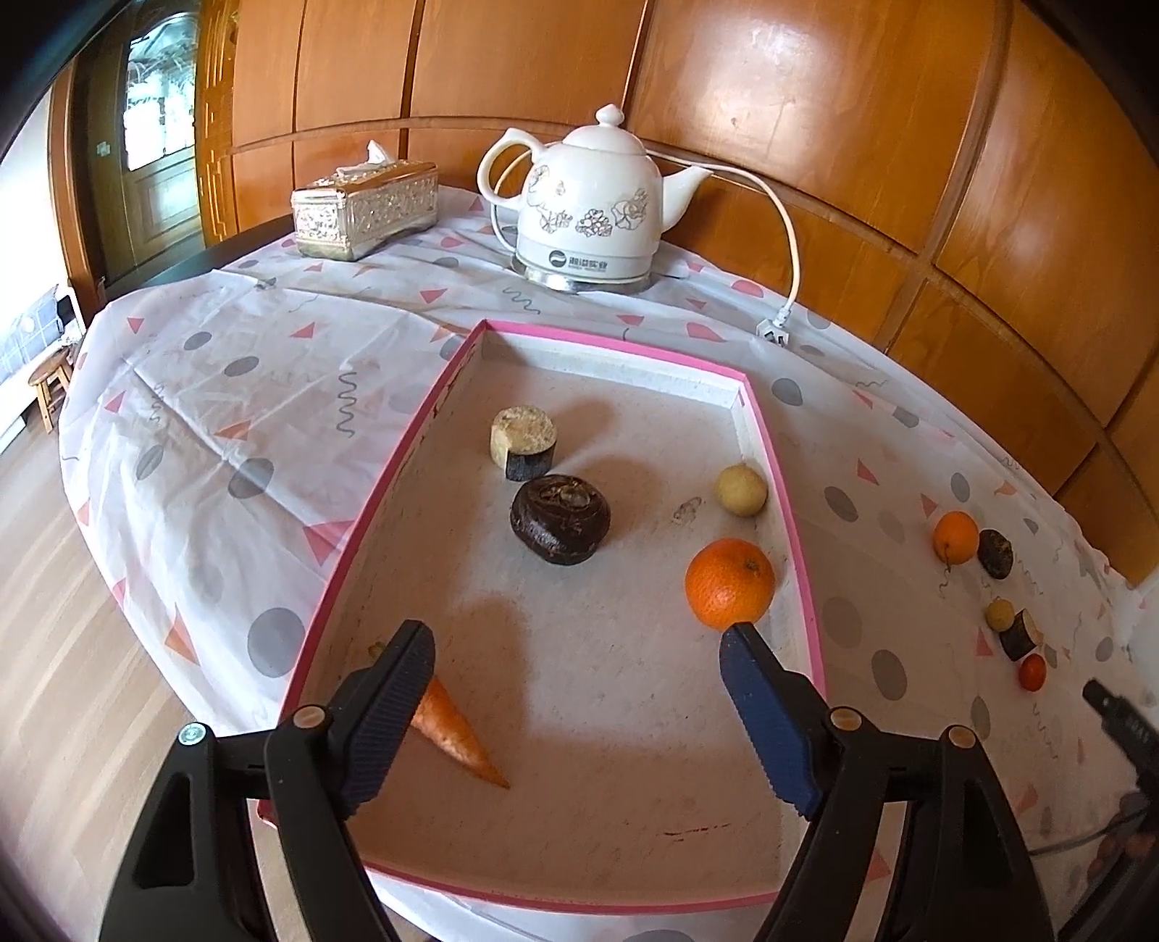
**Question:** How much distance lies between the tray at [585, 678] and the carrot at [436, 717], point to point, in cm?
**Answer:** Around 5.9 centimeters, point to point.

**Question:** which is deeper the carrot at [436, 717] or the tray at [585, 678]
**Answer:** That would be the tray.

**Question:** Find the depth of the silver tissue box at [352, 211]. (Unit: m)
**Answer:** Close to 0.364 meters.

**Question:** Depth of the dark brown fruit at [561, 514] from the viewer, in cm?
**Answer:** 18.2 centimeters.

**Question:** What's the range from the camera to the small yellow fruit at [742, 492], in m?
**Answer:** It's about 0.219 meters away.

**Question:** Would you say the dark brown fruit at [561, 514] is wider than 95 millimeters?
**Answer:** no

